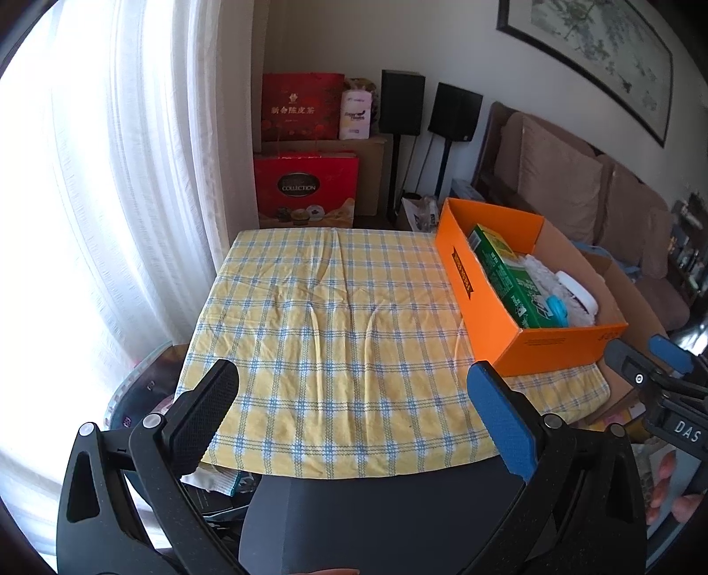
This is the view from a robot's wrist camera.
**From the camera's point of view, how much farther is the surface at (323, 267) than the yellow checked cloth seen at (336, 327)? Roughly is fine.**
9 centimeters

**what is distance of the surface at (359, 479) to the camera
Roughly is fine.**
22 centimeters

**What's the as-the-crow-flies distance from the yellow checked cloth seen at (336, 327) to the surface at (359, 479)? Roughly is fine.**
18 centimeters

**What is the distance between the surface at (419, 426) and the surface at (198, 343), measured point to point? Roughly is fine.**
28 centimeters

**Tell me: the surface at (545, 185) or the surface at (198, 343), which is nearer the camera?**
The surface at (198, 343)

**Which of these two is further from the camera: the surface at (330, 55), the surface at (217, 321)?**
The surface at (330, 55)

